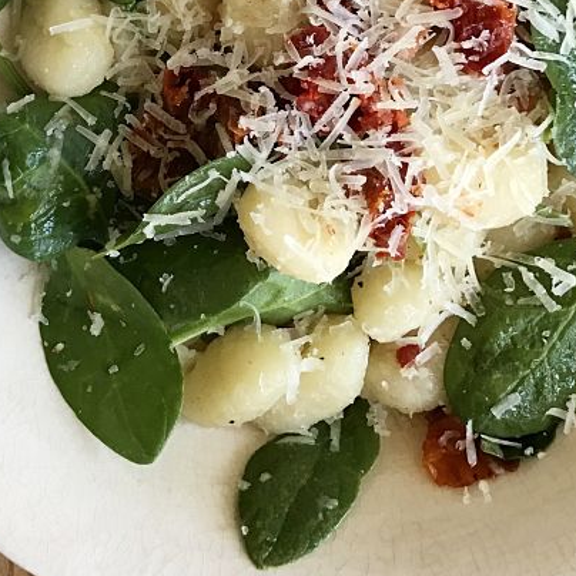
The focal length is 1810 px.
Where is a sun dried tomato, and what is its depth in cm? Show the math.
Position in the image: (332, 87)
Endpoints: (288, 42), (401, 130)
Size in pixels = √((401 − 288)² + (130 − 42)²) = 143 px
Real size ≈ 3.1 cm
Depth = focal length × real size ÷ size in pixels = 1810 × 3.1 ÷ 143 = 39.2 cm
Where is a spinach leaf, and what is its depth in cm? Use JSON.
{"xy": [555, 328], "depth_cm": 41.5}
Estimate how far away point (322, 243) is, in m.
0.393
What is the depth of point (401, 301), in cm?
40.6
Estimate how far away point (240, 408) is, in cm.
41.1
